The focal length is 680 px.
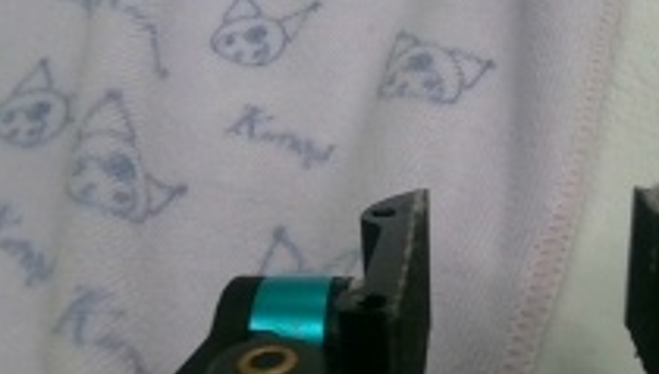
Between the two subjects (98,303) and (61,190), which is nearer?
(98,303)

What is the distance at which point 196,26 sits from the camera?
19.6 centimetres

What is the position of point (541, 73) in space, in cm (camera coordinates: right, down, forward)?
(5.1, -2.7, 15.8)

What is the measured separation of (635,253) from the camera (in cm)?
9.3

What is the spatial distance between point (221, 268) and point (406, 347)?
0.079 metres

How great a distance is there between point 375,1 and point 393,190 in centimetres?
6.3

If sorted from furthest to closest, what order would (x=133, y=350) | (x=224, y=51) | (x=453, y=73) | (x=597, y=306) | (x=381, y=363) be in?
(x=224, y=51) > (x=453, y=73) > (x=133, y=350) > (x=597, y=306) > (x=381, y=363)

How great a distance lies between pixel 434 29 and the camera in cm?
17.4

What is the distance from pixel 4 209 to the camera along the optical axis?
0.566 ft

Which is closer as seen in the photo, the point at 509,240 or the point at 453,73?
the point at 509,240

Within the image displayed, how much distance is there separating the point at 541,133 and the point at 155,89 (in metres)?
0.098

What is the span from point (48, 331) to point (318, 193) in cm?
6.1

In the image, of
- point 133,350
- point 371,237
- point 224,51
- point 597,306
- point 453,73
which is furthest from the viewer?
point 224,51

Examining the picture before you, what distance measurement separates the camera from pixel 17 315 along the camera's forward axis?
15.4 centimetres

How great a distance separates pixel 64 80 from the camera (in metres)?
0.195

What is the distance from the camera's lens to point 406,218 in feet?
0.299

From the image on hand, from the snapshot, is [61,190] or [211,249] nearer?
[211,249]

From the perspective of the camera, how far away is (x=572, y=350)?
0.387 ft

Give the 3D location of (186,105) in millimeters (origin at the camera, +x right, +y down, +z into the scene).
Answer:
(-34, -20, 179)

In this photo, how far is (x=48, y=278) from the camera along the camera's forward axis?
157 mm

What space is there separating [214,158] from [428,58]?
5.6 cm

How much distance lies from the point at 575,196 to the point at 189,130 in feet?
0.304

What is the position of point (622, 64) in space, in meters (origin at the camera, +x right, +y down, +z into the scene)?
(0.069, -0.029, 0.154)
